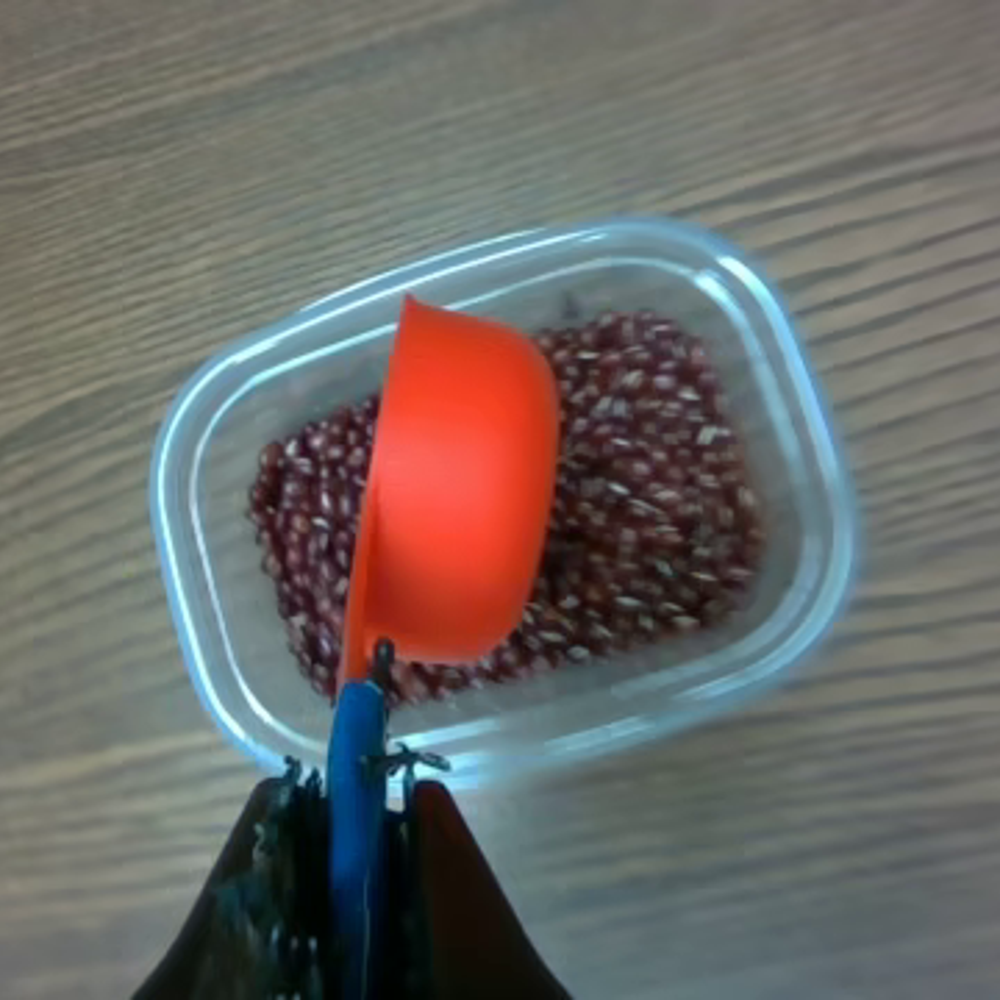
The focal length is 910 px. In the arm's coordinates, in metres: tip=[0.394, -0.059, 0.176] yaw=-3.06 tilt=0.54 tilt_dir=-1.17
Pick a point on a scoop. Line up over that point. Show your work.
Scoop: pixel (465, 556)
Spot straight below the gripper: (380, 827)
Error right in the image ≈ 0.003 m
Error up in the image ≈ 0.029 m
Image right, in the arm's axes = (cos(yaw), sin(yaw)) = (cos(-3.06), sin(-3.06)) = (-0.997, -0.082)
Image up, in the arm's axes = (-sin(yaw), cos(yaw)) = (0.082, -0.997)
Move = error right × image right + error up × image up = 0.003 × (-0.997, -0.082) + 0.029 × (0.082, -0.997) = (-0.001, -0.029) m
Target = tip + move = (0.394, -0.059) + (-0.001, -0.029) = (0.393, -0.088) m
Length of the move = √((-0.001)² + (-0.029)²) = 0.029 m
Lined up already (within 0.02 m)? 0.029 ≥ 0.02, so no
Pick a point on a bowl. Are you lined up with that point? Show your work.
Bowl: pixel (540, 279)
Spot straight below the gripper: (380, 827)
Error right in the image ≈ 0.015 m
Error up in the image ≈ 0.097 m
Image right, in the arm's axes = (cos(yaw), sin(yaw)) = (cos(-3.06), sin(-3.06)) = (-0.997, -0.082)
Image up, in the arm's axes = (-sin(yaw), cos(yaw)) = (0.082, -0.997)
Move = error right × image right + error up × image up = 0.015 × (-0.997, -0.082) + 0.097 × (0.082, -0.997) = (-0.007, -0.098) m
Target = tip + move = (0.394, -0.059) + (-0.007, -0.098) = (0.387, -0.157) m
Length of the move = √((-0.007)² + (-0.098)²) = 0.098 m
Lined up (within 0.02 m)? 0.098 ≥ 0.02, so no
